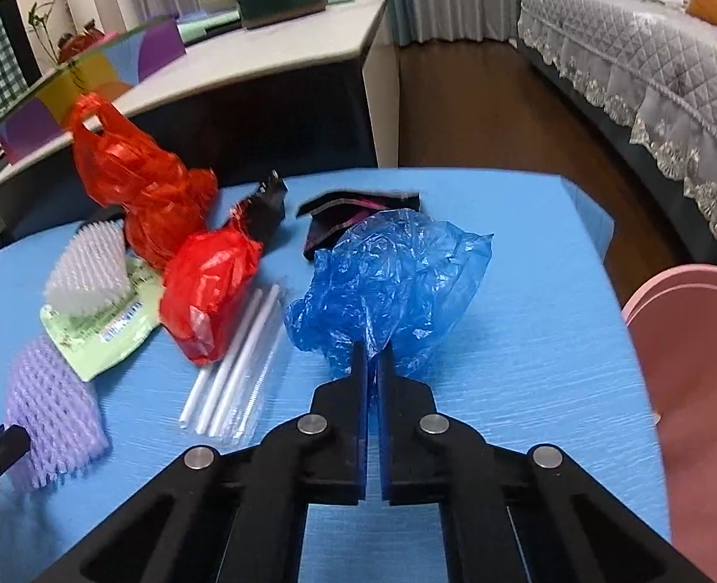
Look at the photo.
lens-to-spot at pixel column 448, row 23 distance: 155.5 cm
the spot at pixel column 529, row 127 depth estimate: 90.0 cm
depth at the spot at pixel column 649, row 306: 20.7 cm
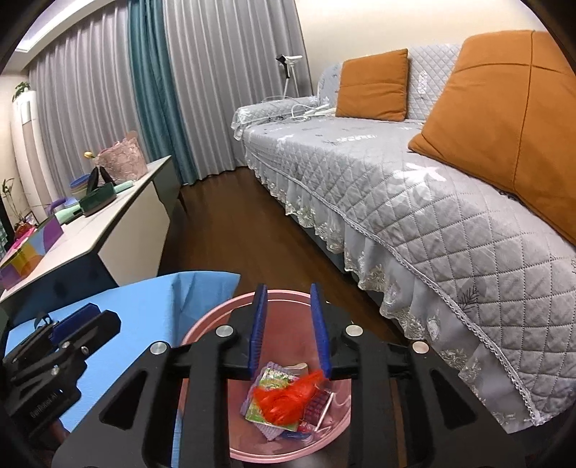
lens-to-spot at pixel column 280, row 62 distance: 166.7 cm
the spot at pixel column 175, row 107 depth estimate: 160.0 cm
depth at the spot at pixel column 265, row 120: 147.5 cm
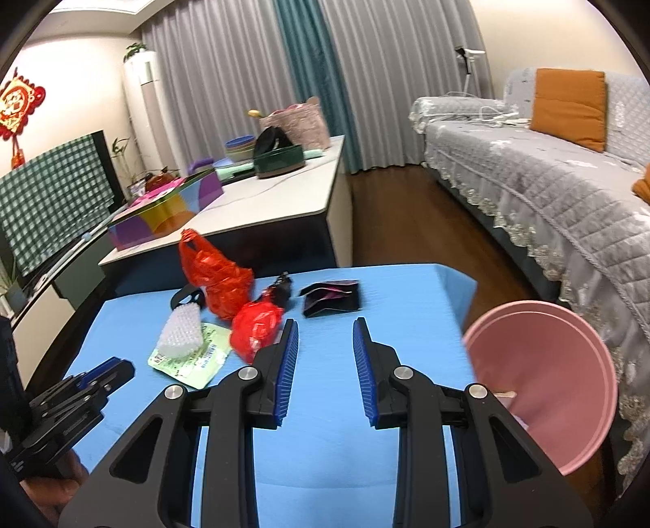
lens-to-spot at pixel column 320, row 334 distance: 28.1 cm
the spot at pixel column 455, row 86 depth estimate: 149.9 cm
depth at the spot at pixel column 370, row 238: 109.2 cm
